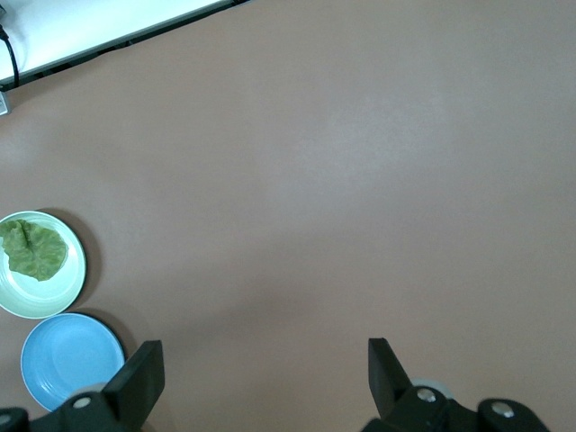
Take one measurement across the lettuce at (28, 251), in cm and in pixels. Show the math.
Real span ≈ 9.5 cm
Edges: (21, 273), (38, 225)
Apparent span = √((38 − 21)² + (273 − 225)²) = 51 px
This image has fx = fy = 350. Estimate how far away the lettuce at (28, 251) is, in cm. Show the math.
Distance from the camera = focal length × real span ÷ apparent span = 350 × 9.5 ÷ 51 = 65.2 cm
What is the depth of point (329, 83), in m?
0.597
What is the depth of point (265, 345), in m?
0.631
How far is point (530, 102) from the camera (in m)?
0.575
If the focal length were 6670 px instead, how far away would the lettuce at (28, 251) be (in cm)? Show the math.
Distance from the camera = focal length × real span ÷ apparent span = 6670 × 9.5 ÷ 51 = 1242.5 cm
